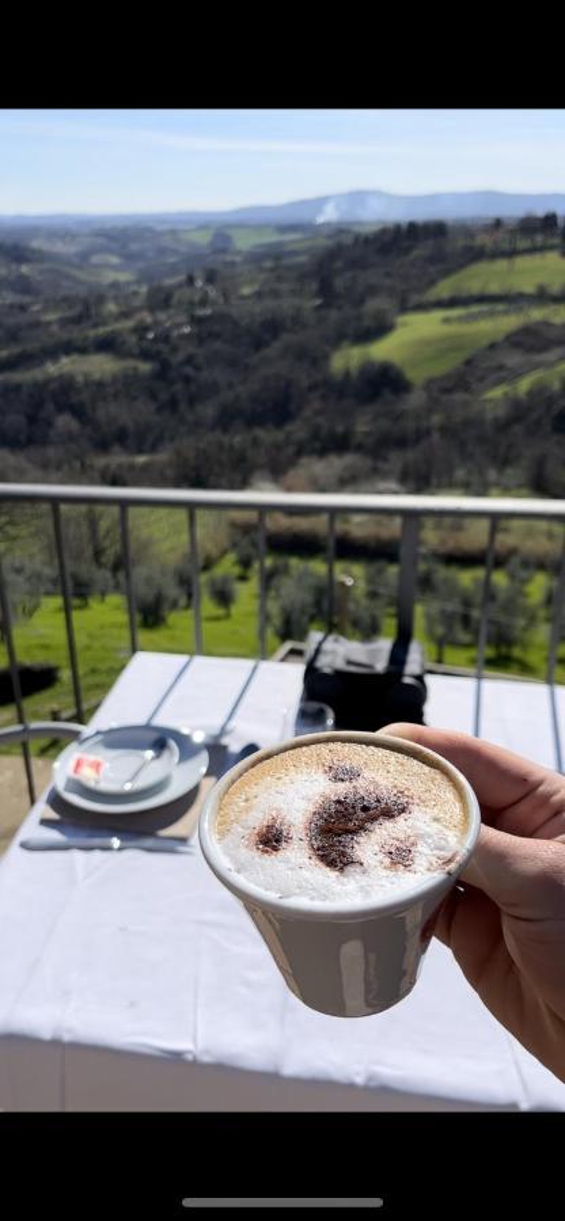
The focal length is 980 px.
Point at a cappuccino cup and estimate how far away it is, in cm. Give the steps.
Location: (341, 859)
Edges: (322, 734), (366, 1014)
Size in pixels = sqrt((366 - 322)**2 + (1014 - 734)**2) = 283 px
True size ~ 8.3 cm
Distance = focal length * true size / size in pixels = 980 * 8.3 / 283 = 28.7 cm
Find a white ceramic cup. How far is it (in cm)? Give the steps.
Location: (344, 934)
Edges: (308, 735), (366, 1015)
Size in pixels = sqrt((366 - 308)**2 + (1015 - 735)**2) = 286 px
True size ~ 8.2 cm
Distance = focal length * true size / size in pixels = 980 * 8.2 / 286 = 28.1 cm
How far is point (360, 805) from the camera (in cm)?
29.9
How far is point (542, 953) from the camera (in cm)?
33.4
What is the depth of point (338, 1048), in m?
0.414
